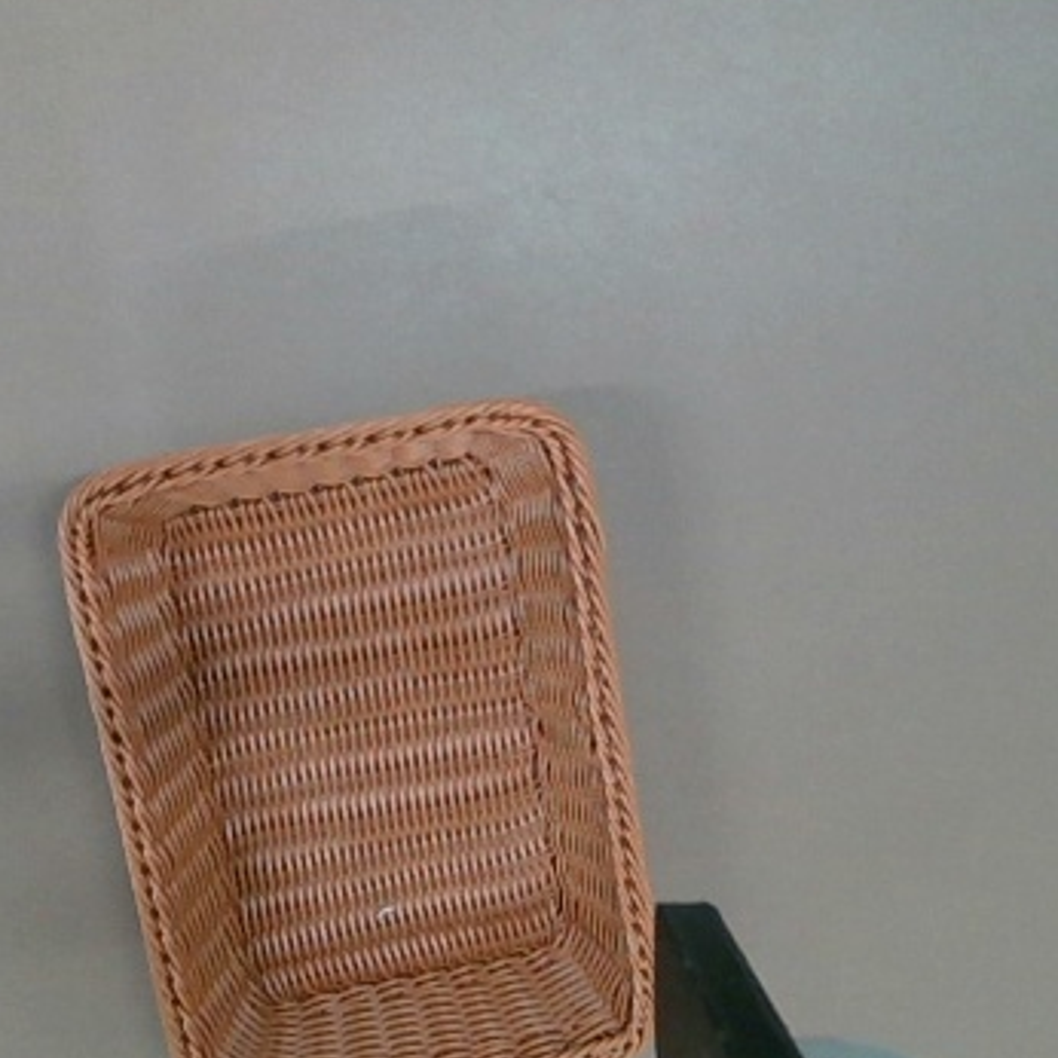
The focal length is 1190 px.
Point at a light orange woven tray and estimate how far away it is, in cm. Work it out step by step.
Pixel: (340, 628)
Edge pixels: (116, 808), (623, 723)
Size in the image = sqrt((623 - 116)**2 + (808 - 723)**2) = 514 px
Actual size ~ 24.3 cm
Distance from the camera = focal length * actual size / size in the image = 1190 * 24.3 / 514 = 56.3 cm
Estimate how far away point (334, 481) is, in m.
0.585
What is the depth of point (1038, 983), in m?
0.639
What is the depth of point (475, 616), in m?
0.600
